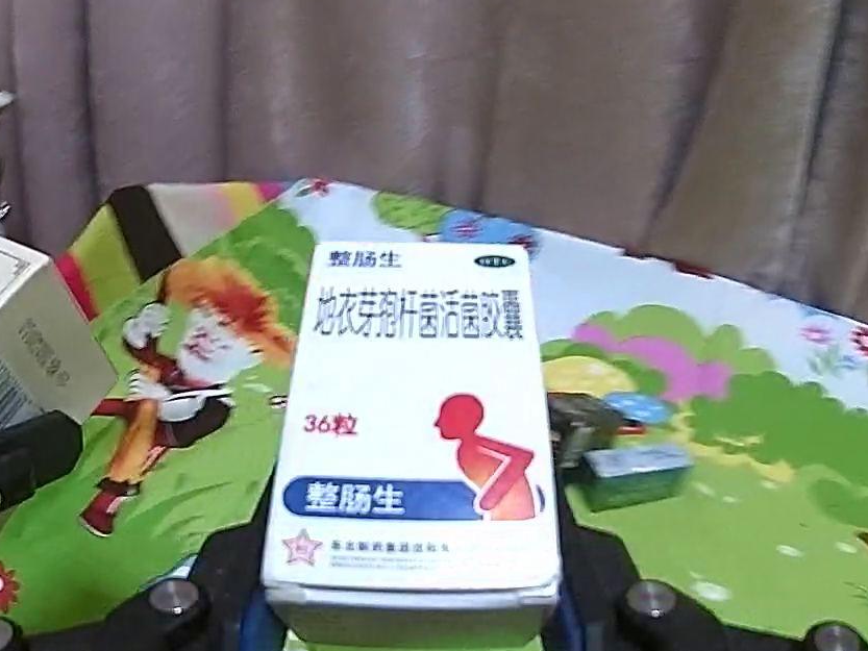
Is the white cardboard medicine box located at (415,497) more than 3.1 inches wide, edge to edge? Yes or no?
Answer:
no
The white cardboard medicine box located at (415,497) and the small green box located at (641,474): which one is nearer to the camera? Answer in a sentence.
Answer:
The white cardboard medicine box located at (415,497) and the small green box located at (641,474) differ in depth, and the closer of them is the white cardboard medicine box.
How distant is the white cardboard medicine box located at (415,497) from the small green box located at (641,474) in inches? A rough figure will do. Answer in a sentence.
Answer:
From the small green box located at (641,474) to the white cardboard medicine box located at (415,497) it is 13 inches.
